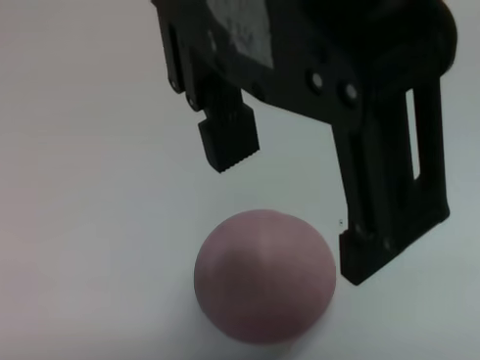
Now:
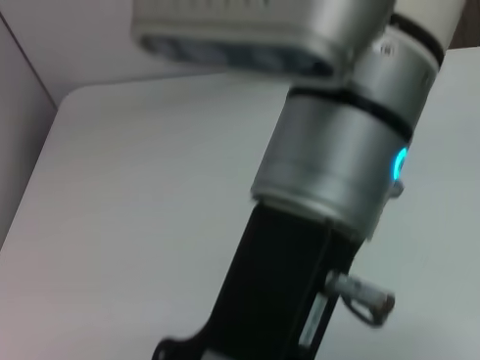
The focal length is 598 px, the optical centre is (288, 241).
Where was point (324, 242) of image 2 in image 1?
moved
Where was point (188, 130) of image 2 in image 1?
out of view
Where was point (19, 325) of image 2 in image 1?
out of view
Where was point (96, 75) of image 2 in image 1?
out of view
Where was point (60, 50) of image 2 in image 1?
out of view
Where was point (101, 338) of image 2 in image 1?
out of view
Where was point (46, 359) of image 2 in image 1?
out of view
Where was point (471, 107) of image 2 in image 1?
out of view
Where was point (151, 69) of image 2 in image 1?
out of view
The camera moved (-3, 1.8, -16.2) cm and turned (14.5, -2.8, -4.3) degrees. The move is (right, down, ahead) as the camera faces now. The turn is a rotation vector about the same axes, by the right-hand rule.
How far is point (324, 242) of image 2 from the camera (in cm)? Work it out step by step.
Same point in image 1: it moved, so can't triangulate
Depth by eye ≈ 26.6 cm
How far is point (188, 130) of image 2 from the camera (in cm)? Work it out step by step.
Same point in image 1: out of view, so can't triangulate
Depth by eye ≈ 74.4 cm
